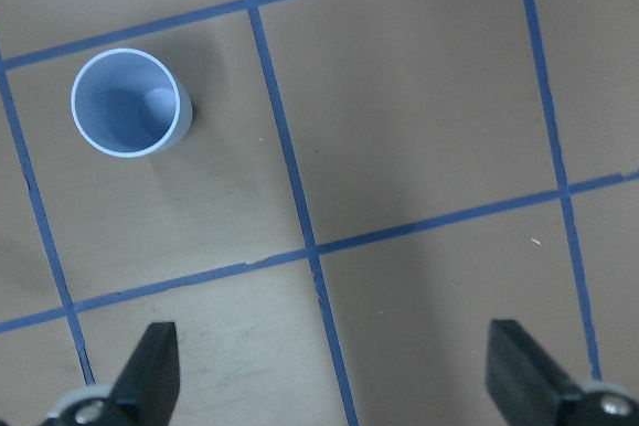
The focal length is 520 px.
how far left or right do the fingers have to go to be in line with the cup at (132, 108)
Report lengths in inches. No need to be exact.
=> 7 left
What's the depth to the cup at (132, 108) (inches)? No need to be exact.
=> 19
